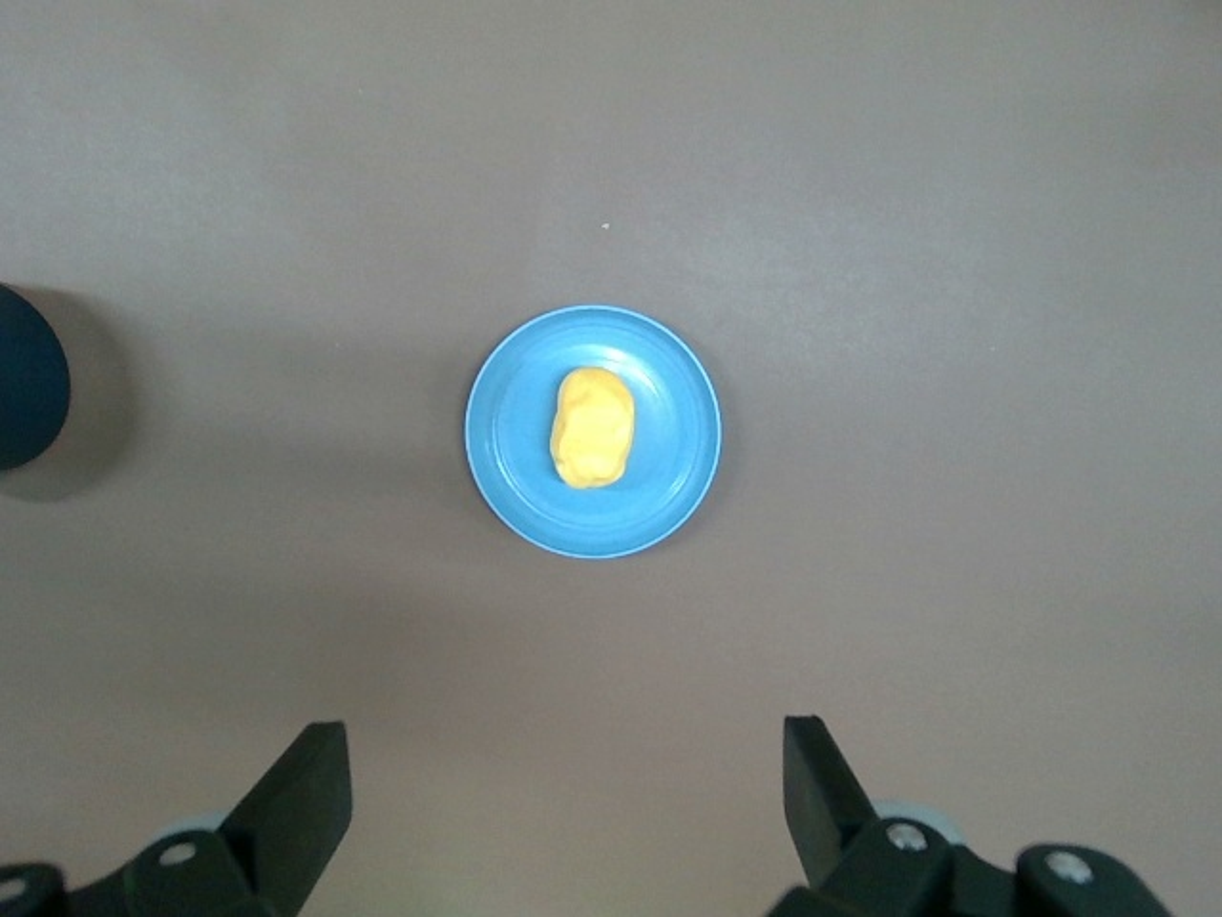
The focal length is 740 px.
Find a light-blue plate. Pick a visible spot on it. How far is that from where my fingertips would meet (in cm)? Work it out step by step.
Where the fingertips would meet: at (567, 730), depth: about 16.4 cm
Light-blue plate: at (625, 516), depth: about 59.3 cm
Ahead = object depth - fingertip depth = 59.3 - 16.4 = 42.9 cm
Right of the fingertips: about 1.8 cm
Down from the fingertips: about -1.6 cm
Straight-line distance = sqrt(ahead^2 + right^2 + down^2) = sqrt(42.9^2 + 1.8^2 + (-1.6)^2) = 43.0 cm
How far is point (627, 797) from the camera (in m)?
0.651
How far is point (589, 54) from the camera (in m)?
0.536
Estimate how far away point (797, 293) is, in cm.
56.4
